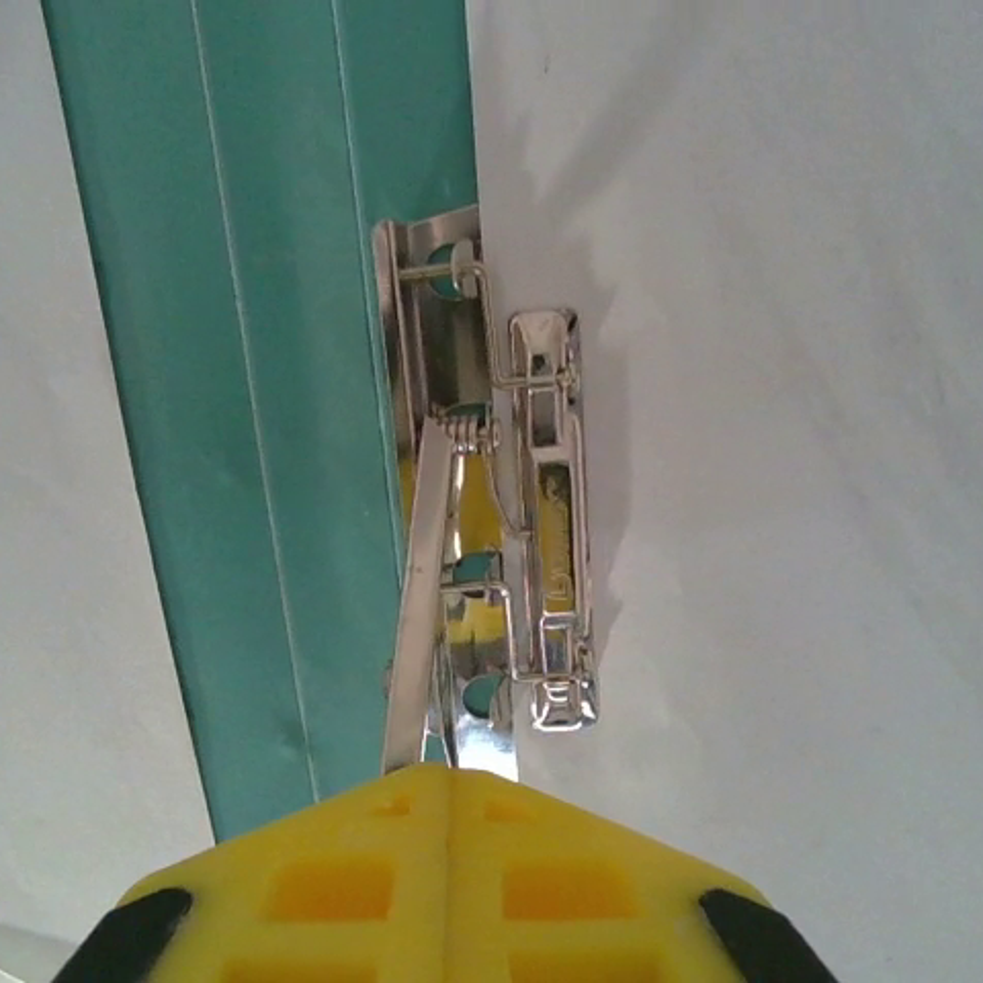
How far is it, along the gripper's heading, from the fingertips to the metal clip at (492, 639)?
Around 39 mm forward.

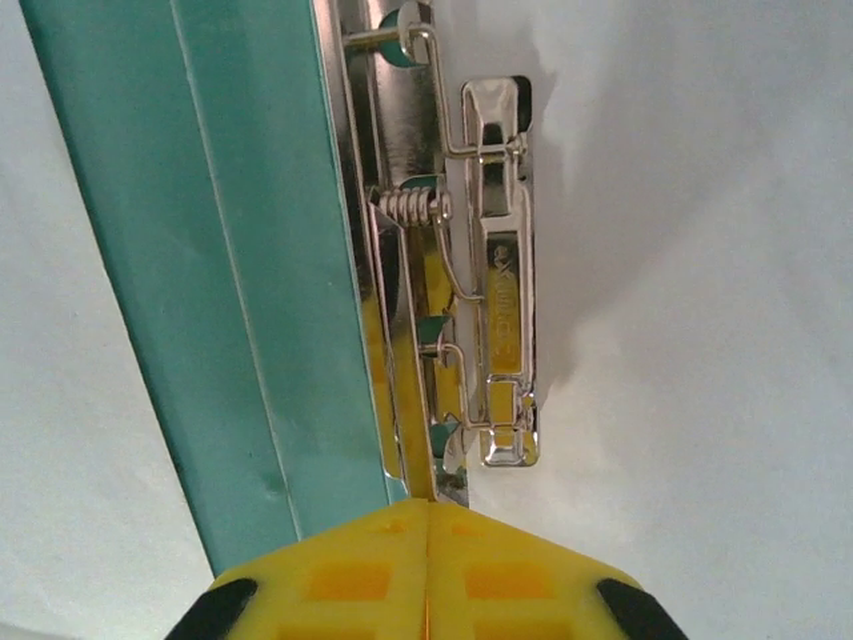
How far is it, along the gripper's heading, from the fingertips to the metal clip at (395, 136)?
Around 9 mm forward.

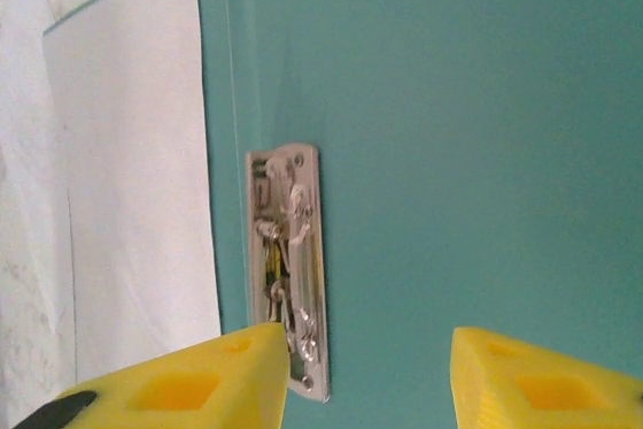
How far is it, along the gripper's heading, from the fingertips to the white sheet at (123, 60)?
Around 211 mm forward.

